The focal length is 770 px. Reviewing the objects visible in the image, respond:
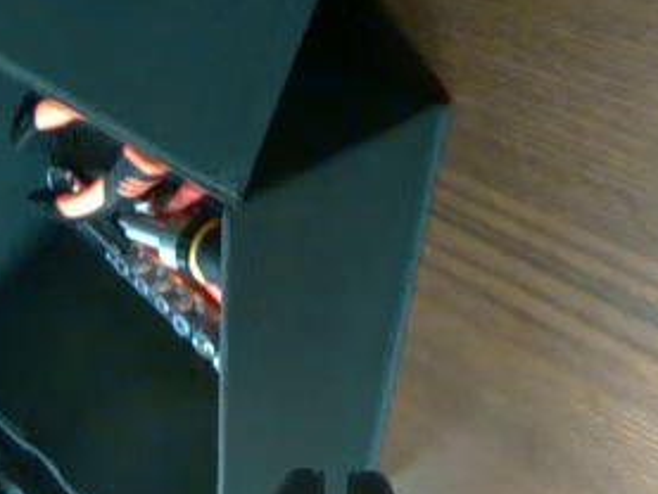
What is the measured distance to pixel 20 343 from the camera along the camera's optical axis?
0.345m

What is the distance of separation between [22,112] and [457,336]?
199mm

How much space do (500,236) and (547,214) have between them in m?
0.018

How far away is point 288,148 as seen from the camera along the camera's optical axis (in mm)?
172

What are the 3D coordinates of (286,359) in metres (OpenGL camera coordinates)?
(-0.011, -0.029, -0.202)

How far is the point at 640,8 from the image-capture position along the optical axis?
0.547 ft

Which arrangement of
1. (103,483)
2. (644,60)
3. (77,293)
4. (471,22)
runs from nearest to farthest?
(644,60), (471,22), (103,483), (77,293)

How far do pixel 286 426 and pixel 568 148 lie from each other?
10.8cm

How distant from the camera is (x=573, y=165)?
7.62 inches

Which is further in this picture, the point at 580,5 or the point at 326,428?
the point at 326,428

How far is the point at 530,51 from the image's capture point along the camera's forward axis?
0.615 feet

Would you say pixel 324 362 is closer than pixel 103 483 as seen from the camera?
Yes

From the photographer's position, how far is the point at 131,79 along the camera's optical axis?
0.540 feet

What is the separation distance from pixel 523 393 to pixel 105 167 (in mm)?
183

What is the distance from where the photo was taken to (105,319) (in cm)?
35.0

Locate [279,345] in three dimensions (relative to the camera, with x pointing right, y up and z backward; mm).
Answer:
(-12, -25, -195)

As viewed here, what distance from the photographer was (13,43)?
7.33 inches

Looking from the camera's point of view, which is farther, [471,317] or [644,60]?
[471,317]

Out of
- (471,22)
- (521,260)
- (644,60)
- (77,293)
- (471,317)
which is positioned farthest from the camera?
(77,293)

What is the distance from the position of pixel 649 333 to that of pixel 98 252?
248 millimetres

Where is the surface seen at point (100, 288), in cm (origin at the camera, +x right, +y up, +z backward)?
(-10.5, -1.9, -35.7)

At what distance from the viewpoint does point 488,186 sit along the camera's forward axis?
21.3 cm
